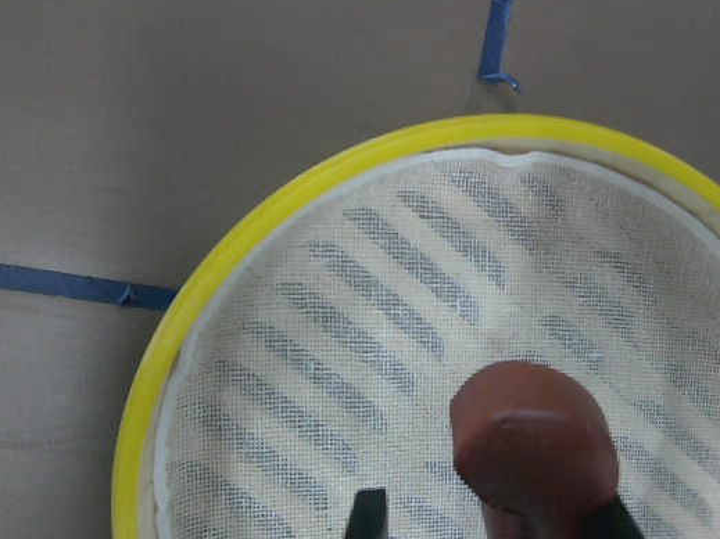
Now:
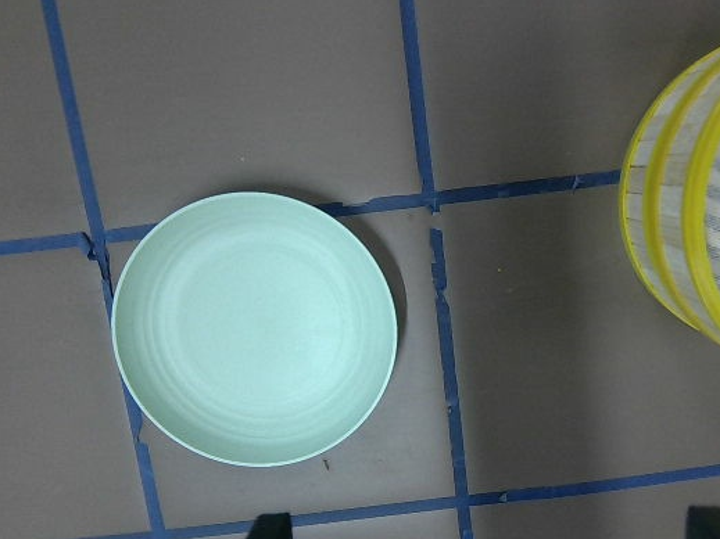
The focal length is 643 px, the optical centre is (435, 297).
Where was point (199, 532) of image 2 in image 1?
out of view
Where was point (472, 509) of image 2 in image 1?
out of view
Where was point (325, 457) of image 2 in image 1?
out of view
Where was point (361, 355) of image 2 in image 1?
out of view
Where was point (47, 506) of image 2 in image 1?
out of view
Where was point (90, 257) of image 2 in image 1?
out of view
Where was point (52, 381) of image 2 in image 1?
out of view
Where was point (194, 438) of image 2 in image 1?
out of view
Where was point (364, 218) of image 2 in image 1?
out of view
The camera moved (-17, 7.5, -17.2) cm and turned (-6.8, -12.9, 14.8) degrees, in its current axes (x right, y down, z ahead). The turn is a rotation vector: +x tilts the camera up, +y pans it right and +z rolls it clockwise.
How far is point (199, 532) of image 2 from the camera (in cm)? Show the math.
Match in image 1: out of view, so can't triangulate
Depth by eye ~ 51.2 cm
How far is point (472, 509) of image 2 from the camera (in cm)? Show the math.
Match in image 1: out of view, so can't triangulate
Depth by eye ~ 51.3 cm
